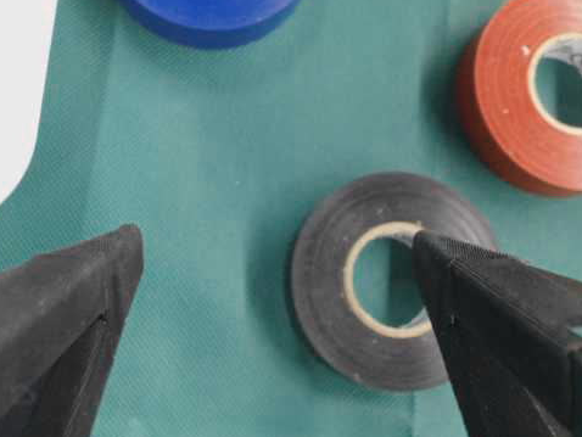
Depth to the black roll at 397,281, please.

26.6 cm

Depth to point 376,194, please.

25.0 cm

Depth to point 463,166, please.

27.6 cm

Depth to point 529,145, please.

26.1 cm

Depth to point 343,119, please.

27.1 cm

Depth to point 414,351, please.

24.5 cm

